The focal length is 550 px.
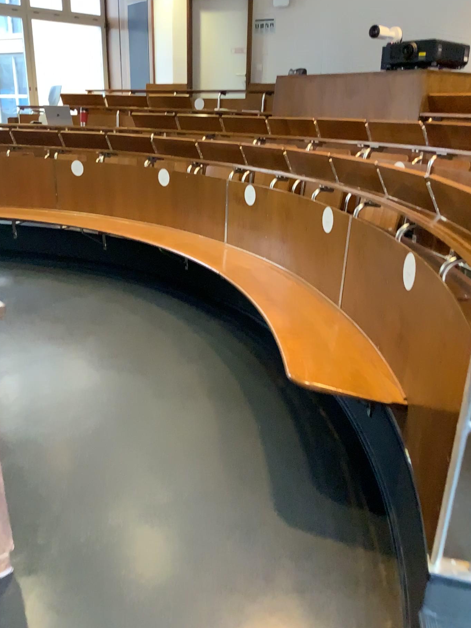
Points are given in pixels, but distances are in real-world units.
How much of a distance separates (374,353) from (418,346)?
57 cm

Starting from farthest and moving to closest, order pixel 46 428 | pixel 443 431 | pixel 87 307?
1. pixel 87 307
2. pixel 46 428
3. pixel 443 431

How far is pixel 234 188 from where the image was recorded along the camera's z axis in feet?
13.5

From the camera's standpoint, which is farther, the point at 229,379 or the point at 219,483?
the point at 229,379

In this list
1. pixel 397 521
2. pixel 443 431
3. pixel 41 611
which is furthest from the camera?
pixel 397 521

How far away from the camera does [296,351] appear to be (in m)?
2.50

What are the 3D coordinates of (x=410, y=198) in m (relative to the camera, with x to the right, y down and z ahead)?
(0.79, -0.52, 2.47)

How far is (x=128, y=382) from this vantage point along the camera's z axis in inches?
127

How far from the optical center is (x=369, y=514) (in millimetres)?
2208

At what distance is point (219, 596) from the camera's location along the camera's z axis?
70.7 inches

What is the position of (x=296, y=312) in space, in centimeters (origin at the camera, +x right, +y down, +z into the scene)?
(33, -1, 300)

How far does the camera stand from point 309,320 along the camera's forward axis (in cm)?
291

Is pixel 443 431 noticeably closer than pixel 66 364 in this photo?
Yes

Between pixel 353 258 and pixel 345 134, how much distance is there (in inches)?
90.3

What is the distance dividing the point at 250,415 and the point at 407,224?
4.20 ft

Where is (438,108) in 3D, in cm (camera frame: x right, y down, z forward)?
(163, -165, 439)

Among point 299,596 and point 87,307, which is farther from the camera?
point 87,307

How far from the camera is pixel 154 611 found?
1.74 m

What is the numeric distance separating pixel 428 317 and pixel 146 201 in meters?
3.58

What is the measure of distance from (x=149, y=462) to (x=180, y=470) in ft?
0.50

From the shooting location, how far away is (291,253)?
351 centimetres

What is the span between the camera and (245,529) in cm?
210

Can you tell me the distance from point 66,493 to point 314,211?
2.02 m
